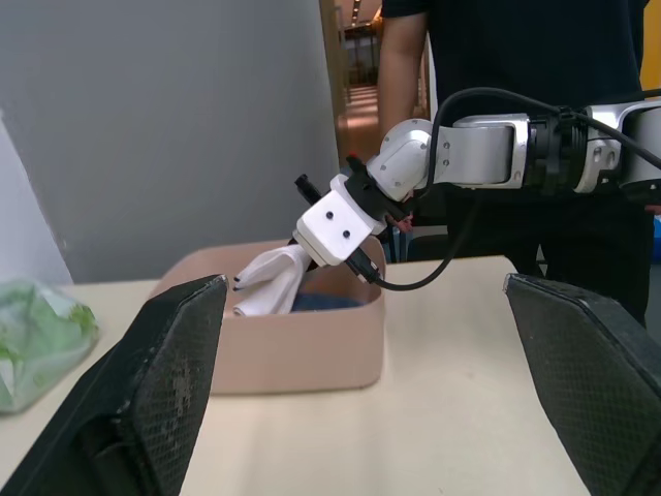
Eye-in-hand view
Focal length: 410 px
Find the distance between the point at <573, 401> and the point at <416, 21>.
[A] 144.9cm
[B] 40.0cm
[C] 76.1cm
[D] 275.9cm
[C]
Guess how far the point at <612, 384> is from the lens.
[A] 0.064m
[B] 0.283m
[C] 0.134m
[A]
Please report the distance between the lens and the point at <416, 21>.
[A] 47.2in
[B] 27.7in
[B]
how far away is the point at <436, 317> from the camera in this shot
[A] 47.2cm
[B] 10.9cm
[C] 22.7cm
[A]
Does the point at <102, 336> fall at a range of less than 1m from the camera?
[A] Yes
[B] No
[A]
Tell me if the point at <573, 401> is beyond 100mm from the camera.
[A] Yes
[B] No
[B]
